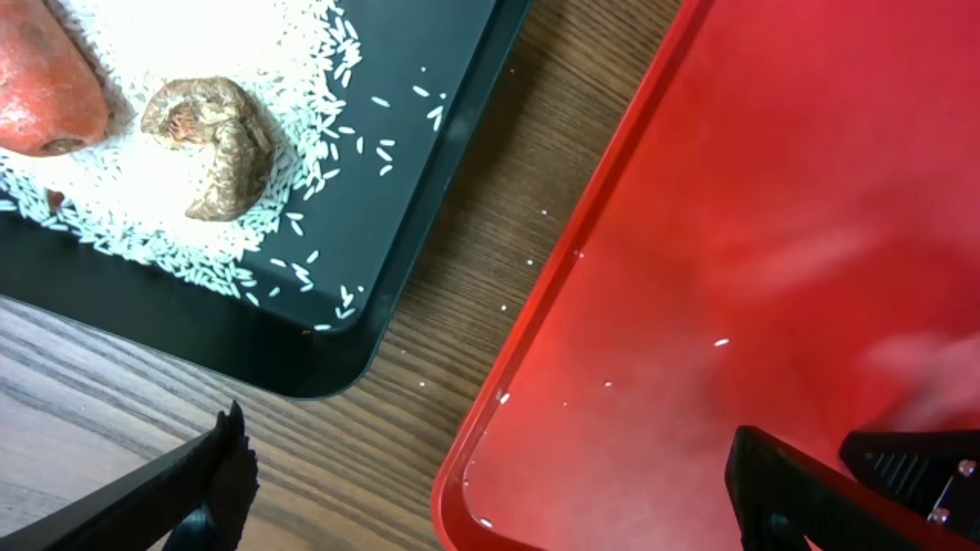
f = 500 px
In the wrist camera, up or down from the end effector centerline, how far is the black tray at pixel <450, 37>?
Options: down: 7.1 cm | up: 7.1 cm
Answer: up: 7.1 cm
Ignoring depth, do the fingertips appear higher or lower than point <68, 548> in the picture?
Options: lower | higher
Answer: higher
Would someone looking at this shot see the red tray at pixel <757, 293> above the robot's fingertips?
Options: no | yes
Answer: yes
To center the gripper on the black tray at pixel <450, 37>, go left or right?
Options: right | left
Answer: left
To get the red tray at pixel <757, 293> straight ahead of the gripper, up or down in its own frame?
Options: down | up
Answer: down
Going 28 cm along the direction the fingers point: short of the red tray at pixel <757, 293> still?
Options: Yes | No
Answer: No
